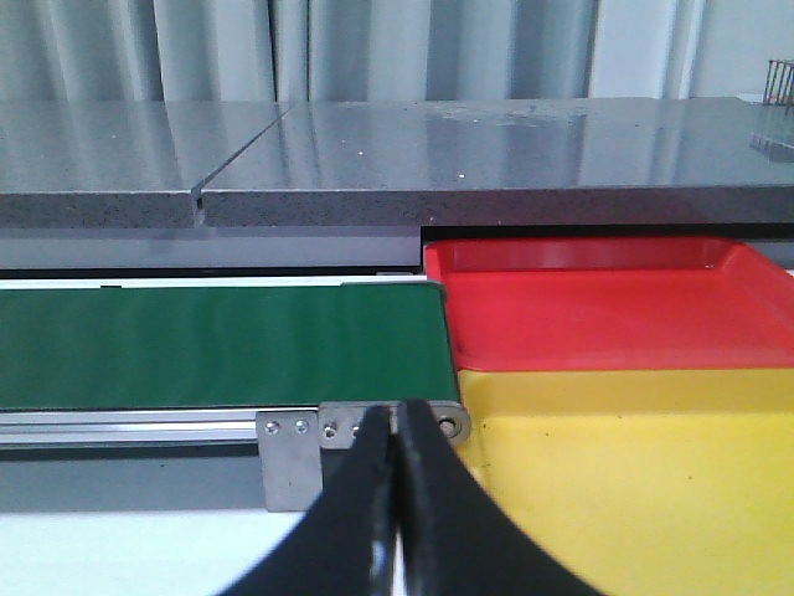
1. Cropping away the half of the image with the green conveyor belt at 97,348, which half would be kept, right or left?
right
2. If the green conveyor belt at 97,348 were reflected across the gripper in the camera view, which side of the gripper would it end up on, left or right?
right
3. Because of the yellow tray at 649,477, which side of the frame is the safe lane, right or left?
left
